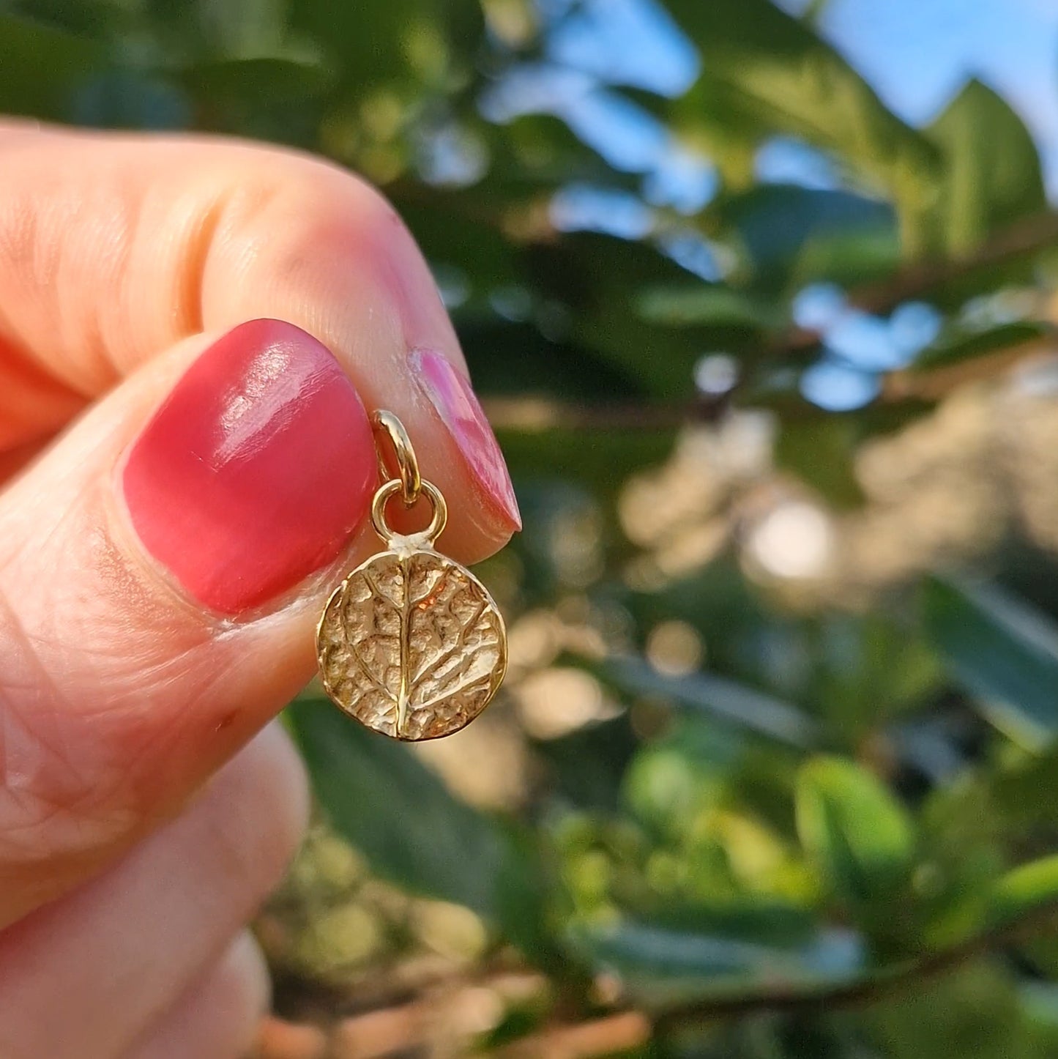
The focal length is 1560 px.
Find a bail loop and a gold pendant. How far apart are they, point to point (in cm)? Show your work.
Bail loop: at (400, 455), depth: about 7.4 cm
Gold pendant: at (411, 621), depth: about 7.4 cm
Offset in the image plane: about 0.8 cm
Depth offset = 7.4 - 7.4 = 0.0 cm
Total distance = sqrt(offset in the image plane^2 + depth offset^2) = sqrt(0.8^2 + 0.0^2) = 0.8 cm
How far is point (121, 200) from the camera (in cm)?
9.0
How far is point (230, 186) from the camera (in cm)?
8.7
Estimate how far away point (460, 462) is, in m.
0.076
